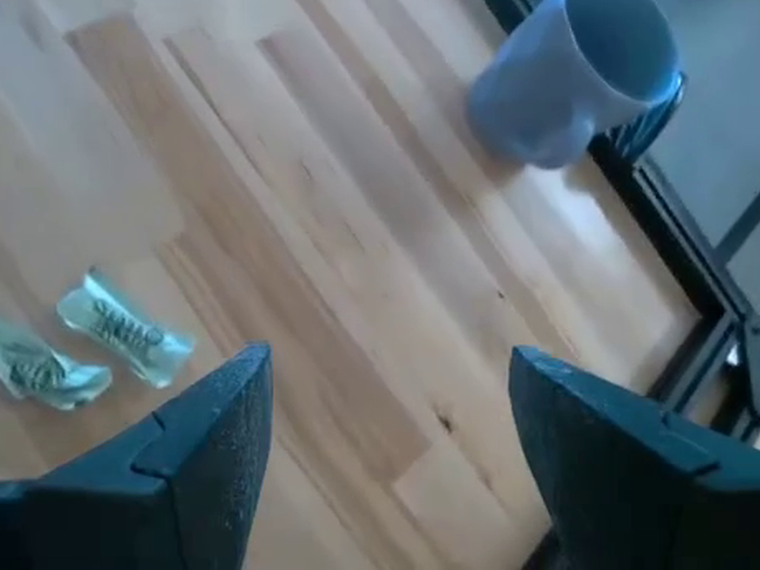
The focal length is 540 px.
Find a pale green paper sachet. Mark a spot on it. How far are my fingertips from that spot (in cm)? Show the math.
Where the fingertips would meet: pixel (400, 365), depth ≈ 10.9 cm
Pale green paper sachet: pixel (38, 373), depth ≈ 22.6 cm
Forward = object depth - fingertip depth = 22.6 - 10.9 = 11.7 cm
Right of the fingertips ≈ -14.2 cm
Down from the fingertips ≈ 2.4 cm
Total distance = √(forward² + right² + down²) = √(11.7² + (-14.2)² + 2.4²) = 18.6 cm
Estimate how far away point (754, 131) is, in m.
2.12
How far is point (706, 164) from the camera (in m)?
1.94
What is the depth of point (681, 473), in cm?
6.0
